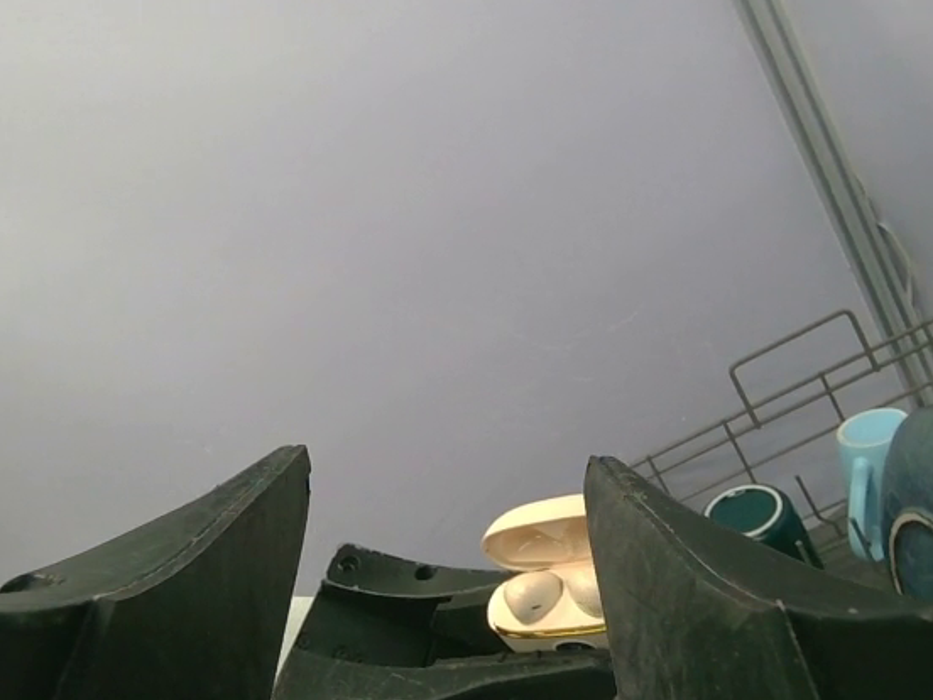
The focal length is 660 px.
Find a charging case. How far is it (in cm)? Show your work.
Pixel: (545, 607)
Edge pixels: (526, 504), (550, 649)
Span in the image = sqrt((550 - 526)^2 + (649 - 504)^2) = 147 px
Actual span ≈ 4.3 cm
Depth = focal length * actual span / span in the image = 660 * 4.3 / 147 = 19.3 cm
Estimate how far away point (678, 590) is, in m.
0.087
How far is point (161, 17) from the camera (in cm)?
61.1
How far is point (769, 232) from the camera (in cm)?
75.5
